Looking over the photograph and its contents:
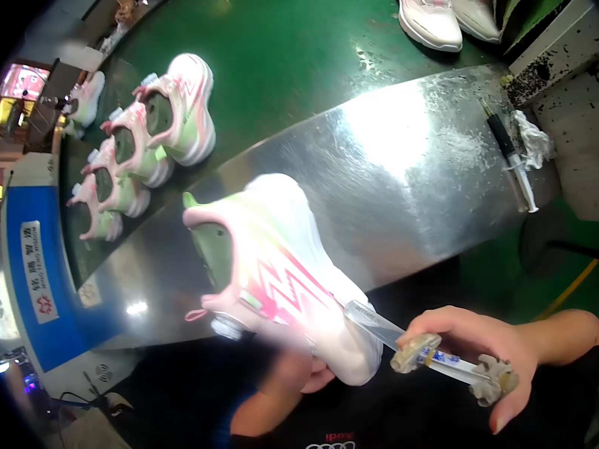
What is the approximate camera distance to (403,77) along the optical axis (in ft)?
0.87

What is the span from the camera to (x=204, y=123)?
12.43 inches

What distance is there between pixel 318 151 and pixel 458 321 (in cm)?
23.8

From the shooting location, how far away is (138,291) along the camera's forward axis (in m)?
0.39

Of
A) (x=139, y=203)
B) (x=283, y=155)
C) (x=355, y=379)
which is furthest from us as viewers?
(x=139, y=203)

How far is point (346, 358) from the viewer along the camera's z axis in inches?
7.23

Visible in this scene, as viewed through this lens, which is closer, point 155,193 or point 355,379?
point 355,379

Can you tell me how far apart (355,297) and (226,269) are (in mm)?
122

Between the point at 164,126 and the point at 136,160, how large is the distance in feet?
0.28

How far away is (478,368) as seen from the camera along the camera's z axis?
3.61 inches

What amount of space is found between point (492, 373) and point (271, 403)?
0.913 ft

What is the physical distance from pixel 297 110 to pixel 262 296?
0.26m

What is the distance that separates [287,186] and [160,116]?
217 mm

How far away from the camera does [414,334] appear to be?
0.398 feet

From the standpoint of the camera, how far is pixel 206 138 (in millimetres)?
325

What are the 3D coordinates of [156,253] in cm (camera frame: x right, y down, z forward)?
(-27.2, 5.2, 37.1)

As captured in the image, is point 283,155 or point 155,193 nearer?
point 283,155

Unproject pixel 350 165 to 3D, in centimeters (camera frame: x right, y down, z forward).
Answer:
(6.1, -7.1, 26.8)

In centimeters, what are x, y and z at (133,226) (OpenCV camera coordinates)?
(-35.6, 0.2, 39.8)

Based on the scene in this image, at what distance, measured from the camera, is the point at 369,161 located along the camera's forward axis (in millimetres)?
262

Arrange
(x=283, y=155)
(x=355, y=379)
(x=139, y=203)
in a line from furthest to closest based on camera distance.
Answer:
(x=139, y=203) → (x=283, y=155) → (x=355, y=379)

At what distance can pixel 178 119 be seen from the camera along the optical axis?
0.28 m
